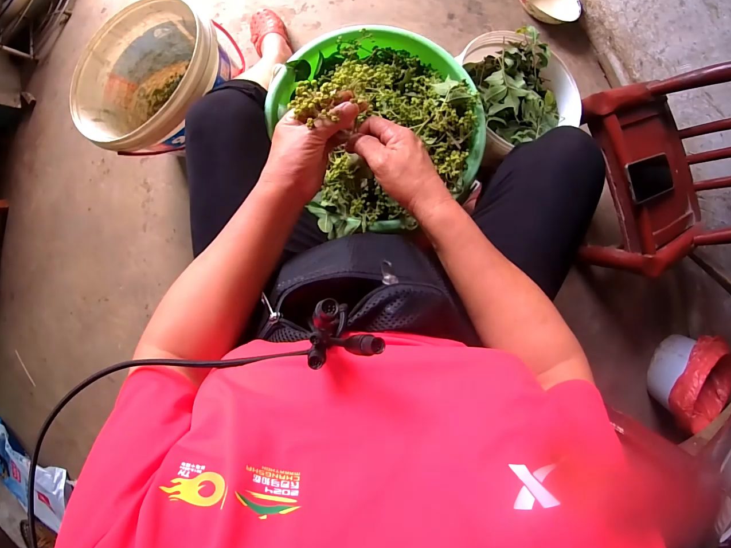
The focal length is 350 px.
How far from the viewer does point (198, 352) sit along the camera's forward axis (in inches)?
11.25

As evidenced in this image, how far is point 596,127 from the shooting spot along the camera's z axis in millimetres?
552

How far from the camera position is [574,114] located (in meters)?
0.542

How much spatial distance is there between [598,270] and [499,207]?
631mm

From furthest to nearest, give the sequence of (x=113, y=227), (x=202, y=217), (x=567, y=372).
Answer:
(x=113, y=227) → (x=202, y=217) → (x=567, y=372)

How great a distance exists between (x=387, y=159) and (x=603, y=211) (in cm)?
78.9

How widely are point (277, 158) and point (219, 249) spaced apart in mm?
109

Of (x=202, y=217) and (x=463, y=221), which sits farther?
(x=202, y=217)

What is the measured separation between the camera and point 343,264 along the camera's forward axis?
31.8 cm

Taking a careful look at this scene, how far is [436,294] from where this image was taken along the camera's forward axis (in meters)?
0.296

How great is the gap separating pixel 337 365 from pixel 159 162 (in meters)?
0.845

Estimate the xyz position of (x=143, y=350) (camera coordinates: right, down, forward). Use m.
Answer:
(-0.205, 0.070, 0.274)

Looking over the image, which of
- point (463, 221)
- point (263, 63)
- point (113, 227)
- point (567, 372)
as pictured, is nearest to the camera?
point (567, 372)

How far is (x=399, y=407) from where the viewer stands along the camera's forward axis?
0.206m

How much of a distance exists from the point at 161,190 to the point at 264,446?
859 mm

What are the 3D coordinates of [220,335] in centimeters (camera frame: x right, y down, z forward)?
(-13.2, 5.5, 29.8)

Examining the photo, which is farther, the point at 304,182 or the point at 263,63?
the point at 263,63

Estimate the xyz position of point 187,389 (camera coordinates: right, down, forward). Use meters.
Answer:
(-0.139, 0.091, 0.241)

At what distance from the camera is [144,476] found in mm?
146

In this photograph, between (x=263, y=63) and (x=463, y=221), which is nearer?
(x=463, y=221)

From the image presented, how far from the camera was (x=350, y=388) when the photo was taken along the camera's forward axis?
0.217 m

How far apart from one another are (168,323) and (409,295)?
0.714 feet

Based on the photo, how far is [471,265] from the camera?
32.9cm
